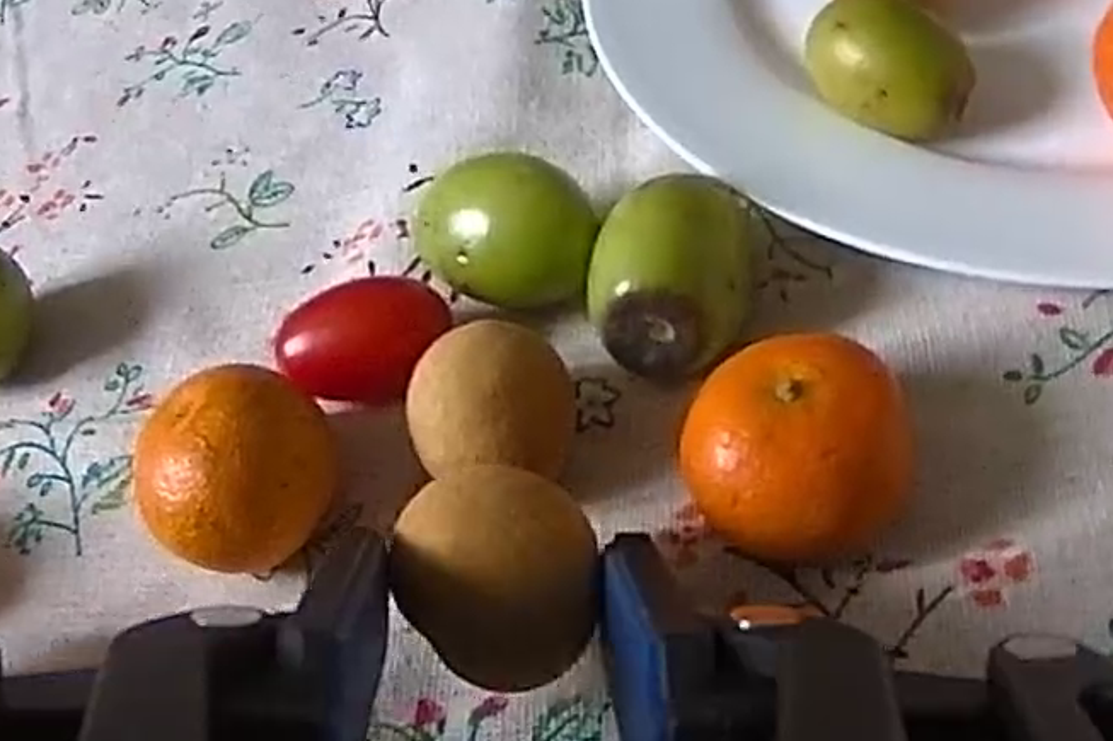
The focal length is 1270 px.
1. Reading the image from its top edge downward, does the brown fruit at pixel (488, 551) come before the green fruit at pixel (677, 251)?
No
2. Leave the rightmost of the two items and take the other. Which one gets taken, the red fruit at pixel (355, 343) or the green fruit at pixel (677, 251)?
The red fruit
3. If the camera were pointing due south, would the red fruit at pixel (355, 343) be west or east of the green fruit at pixel (677, 251)?
East
4. If a robot cleared objects in order of distance from the camera, farthest first, would the red fruit at pixel (355, 343) be cleared before the brown fruit at pixel (488, 551)?
Yes
